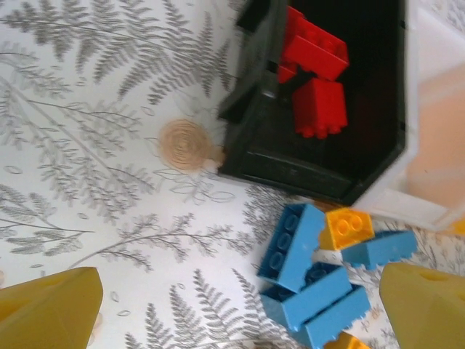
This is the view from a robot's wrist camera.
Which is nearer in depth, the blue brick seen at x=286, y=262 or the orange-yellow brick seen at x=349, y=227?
The blue brick.
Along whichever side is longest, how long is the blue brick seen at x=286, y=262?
6.3 cm.
